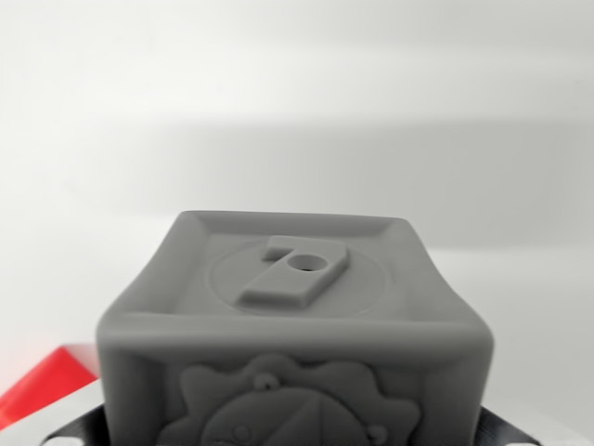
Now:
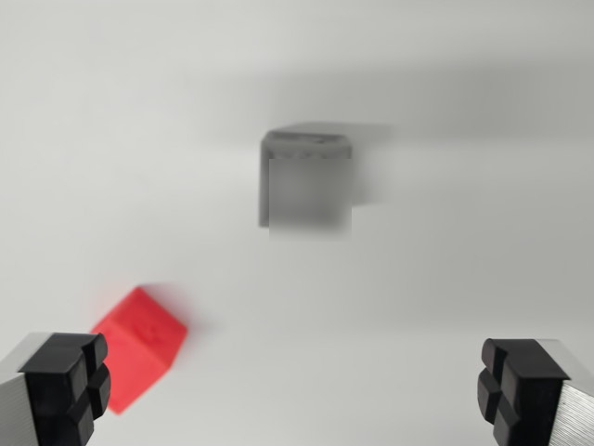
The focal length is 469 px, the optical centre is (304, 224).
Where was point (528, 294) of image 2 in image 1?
out of view
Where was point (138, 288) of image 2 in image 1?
[62, 348]
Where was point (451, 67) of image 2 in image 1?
[559, 49]
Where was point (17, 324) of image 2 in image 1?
out of view
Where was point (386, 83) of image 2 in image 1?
[457, 66]
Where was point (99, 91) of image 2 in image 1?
[8, 50]
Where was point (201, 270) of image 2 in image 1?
hidden
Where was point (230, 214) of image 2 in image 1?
hidden
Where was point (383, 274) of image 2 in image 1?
hidden
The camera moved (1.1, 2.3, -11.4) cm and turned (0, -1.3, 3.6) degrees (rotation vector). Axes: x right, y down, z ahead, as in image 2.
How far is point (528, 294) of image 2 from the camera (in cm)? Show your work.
Same point in image 1: out of view, so can't triangulate
Estimated depth: about 35.9 cm
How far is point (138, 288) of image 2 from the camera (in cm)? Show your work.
Same point in image 1: (62, 348)
Lens distortion: small
With the camera's turn undone = (62, 348) rotated by (0, 1.3, -3.6) degrees = (83, 361)
Disparity in y = 361 - 288 = 73 px
Pixels from centre = 361 - 224 = 137 px
Depth = (focal length * move down - pixels from centre * move ahead) / disparity = (469 * 2.3 - 137 * (-11.4)) / 73 = (1078.7 - (-1561.8)) / 73 = 2640.5 / 73 = 36.2 cm
